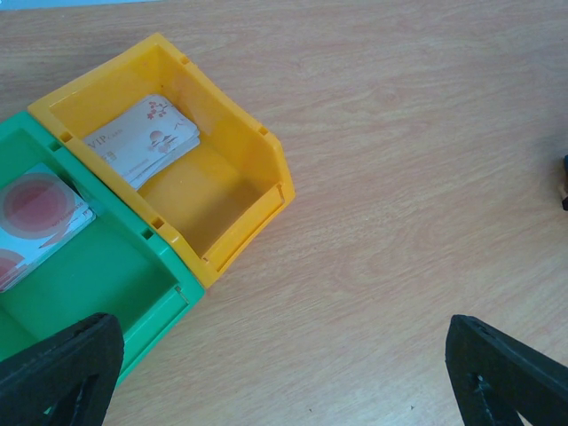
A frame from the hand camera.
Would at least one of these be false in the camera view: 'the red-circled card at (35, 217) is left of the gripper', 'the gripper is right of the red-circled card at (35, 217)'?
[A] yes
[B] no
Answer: [B]
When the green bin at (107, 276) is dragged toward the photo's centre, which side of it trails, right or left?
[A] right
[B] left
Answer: [B]
